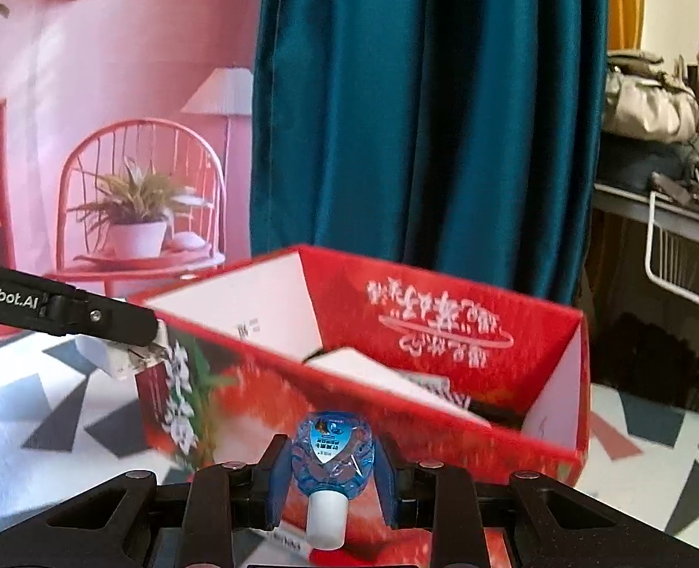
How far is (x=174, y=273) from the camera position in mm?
1020

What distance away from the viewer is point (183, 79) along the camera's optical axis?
35.42 inches

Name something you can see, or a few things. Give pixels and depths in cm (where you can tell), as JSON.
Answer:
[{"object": "red box", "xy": [442, 307], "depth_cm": 40.5}, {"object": "pink printed backdrop", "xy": [117, 137], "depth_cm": 86.6}, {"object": "small blue bottle", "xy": [332, 453], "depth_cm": 12.8}, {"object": "white box", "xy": [108, 357]}]

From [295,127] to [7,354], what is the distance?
0.487m

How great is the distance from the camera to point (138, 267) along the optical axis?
0.973 m

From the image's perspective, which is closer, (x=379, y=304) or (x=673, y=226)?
(x=379, y=304)

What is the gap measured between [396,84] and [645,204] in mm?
365

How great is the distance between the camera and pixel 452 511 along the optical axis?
0.235 feet

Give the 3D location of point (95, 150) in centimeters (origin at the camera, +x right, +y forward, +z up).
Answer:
(-56.6, 84.9, 32.2)

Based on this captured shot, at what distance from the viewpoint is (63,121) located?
0.787 m

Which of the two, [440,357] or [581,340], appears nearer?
[581,340]

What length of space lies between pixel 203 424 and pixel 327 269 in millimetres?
230

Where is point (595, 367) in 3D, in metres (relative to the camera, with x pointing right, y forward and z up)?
(0.497, 0.777, -0.153)

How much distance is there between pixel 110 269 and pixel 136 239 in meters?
0.095

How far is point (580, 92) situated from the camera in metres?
0.495

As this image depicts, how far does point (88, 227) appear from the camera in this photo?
2.920 feet

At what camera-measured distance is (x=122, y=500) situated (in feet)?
0.223

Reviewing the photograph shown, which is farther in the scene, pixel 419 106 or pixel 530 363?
pixel 419 106
